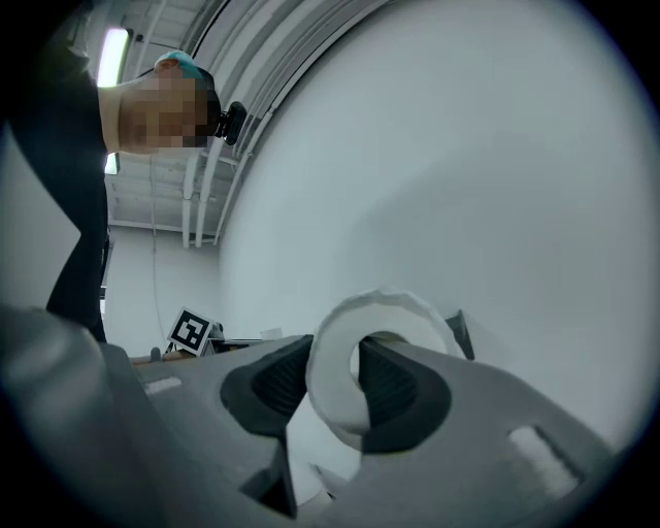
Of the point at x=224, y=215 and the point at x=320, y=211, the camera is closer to the point at x=320, y=211.
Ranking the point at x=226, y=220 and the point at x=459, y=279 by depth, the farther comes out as the point at x=226, y=220.
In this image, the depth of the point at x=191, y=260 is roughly 1.70 meters.
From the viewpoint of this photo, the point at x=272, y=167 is 0.83 meters away.
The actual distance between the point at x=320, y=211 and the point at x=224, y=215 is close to 1.66 meters.
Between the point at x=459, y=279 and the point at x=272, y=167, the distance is 1.03 meters.
